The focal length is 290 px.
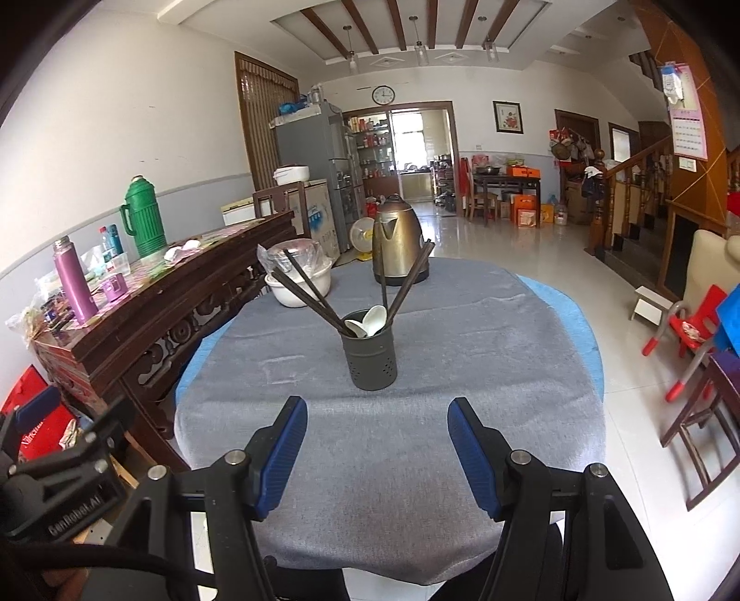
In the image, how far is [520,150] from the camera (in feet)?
11.933

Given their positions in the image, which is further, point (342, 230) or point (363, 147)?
point (363, 147)

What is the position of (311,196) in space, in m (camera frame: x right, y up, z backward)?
(-0.551, 1.134, -2.281)

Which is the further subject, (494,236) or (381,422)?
(494,236)

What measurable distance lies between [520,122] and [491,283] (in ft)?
15.420

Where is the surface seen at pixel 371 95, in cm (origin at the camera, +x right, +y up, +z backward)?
(-5.6, 379.9, -354.6)

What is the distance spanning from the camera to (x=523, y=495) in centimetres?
6.0

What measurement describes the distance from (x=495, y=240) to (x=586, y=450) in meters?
3.283

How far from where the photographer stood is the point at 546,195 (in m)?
3.905

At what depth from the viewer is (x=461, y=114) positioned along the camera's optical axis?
3525 mm

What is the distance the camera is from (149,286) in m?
0.472

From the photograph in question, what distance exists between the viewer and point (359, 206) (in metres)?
3.693

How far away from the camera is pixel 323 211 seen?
2553 millimetres

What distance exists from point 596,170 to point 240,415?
11.188ft

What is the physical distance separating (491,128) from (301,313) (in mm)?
4780

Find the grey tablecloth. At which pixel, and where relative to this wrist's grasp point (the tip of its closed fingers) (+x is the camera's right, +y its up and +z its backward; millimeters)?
(486, 370), offset (184, -38, -312)

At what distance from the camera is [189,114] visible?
135.8 centimetres
